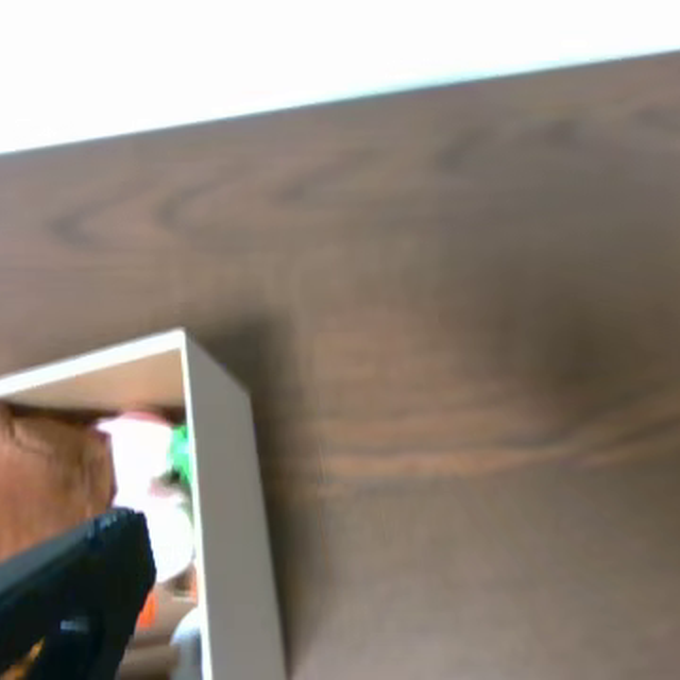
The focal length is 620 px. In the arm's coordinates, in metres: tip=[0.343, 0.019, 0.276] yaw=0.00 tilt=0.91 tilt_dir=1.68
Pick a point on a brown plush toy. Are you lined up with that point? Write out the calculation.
Brown plush toy: pixel (19, 478)
Going straight down, the gripper lands at: (500, 627)
Offset right in the image ≈ -0.240 m
Offset up in the image ≈ 0.064 m
Image right, in the arm's axes = (cos(yaw), sin(yaw)) = (cos(0.00), sin(0.00)) = (1.000, 0.000)
Image up, in the arm's axes = (-sin(yaw), cos(yaw)) = (0.000, 1.000)
Move = offset right × image right + offset up × image up = -0.240 × (1.000, 0.000) + 0.064 × (0.000, 1.000) = (-0.240, 0.064) m
New position = tip + move = (0.343, 0.019) + (-0.240, 0.064) = (0.103, 0.083) m
Length of the move = √((-0.240)² + 0.064²) = 0.248 m
Lined up (within 0.02 m)? 0.248 ≥ 0.02, so no
